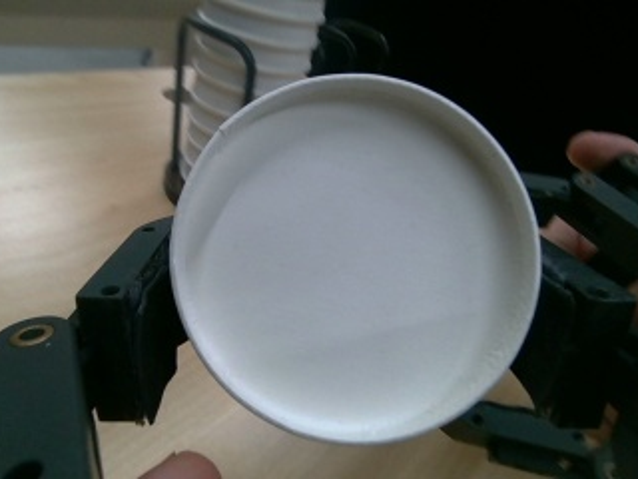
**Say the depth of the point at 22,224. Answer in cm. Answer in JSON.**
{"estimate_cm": 25.9}

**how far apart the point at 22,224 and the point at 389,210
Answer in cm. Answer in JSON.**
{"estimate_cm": 26.8}

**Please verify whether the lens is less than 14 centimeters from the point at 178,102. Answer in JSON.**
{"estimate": false}

